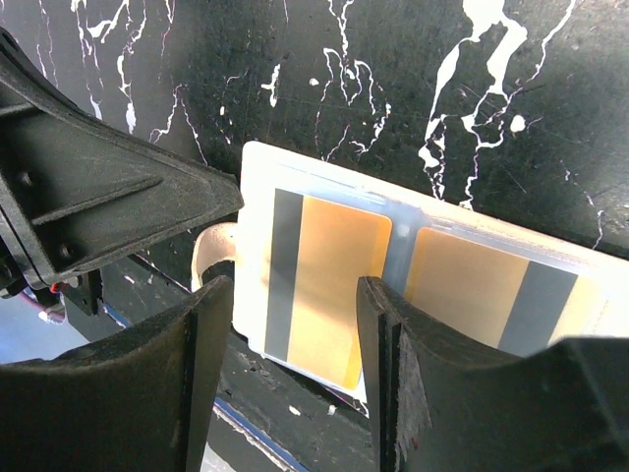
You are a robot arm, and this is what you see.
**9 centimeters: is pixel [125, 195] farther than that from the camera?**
yes

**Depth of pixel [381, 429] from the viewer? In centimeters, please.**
10.5 centimeters

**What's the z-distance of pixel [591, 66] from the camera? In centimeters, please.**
10.0 centimeters

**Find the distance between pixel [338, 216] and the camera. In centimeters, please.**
14.9 centimeters

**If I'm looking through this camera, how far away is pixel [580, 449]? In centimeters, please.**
3.5 centimeters

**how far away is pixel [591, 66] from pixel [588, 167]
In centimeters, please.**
2.6 centimeters

